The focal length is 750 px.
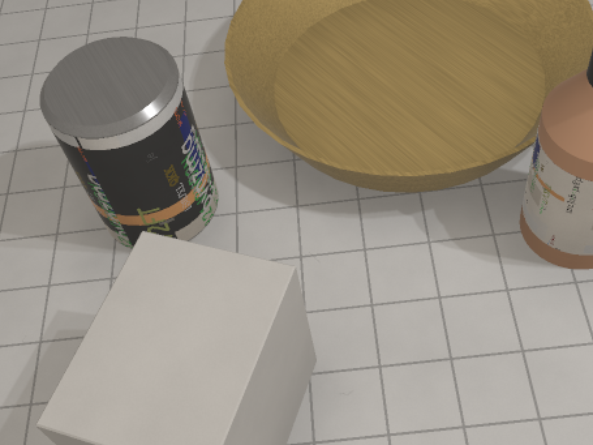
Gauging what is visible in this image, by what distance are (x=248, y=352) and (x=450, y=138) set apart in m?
0.240

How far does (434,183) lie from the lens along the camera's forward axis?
0.447m

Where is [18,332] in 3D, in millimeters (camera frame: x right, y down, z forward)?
(-162, 64, 445)

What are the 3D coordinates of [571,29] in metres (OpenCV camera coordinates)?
(0.181, -0.127, 0.496)

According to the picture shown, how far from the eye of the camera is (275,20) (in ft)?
1.801

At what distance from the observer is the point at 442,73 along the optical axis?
0.524 metres

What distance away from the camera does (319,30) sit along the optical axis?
56.6 centimetres

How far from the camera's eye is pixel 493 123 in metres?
0.492

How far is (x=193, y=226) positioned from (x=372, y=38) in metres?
0.203

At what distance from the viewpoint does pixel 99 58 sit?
411mm

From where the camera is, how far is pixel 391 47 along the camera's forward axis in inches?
21.49

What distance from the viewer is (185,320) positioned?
324mm

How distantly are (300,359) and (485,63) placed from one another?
0.876 ft

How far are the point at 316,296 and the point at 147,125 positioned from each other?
0.135 metres

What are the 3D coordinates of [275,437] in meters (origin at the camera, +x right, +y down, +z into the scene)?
(-0.010, 0.104, 0.361)

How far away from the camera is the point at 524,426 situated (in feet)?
1.230
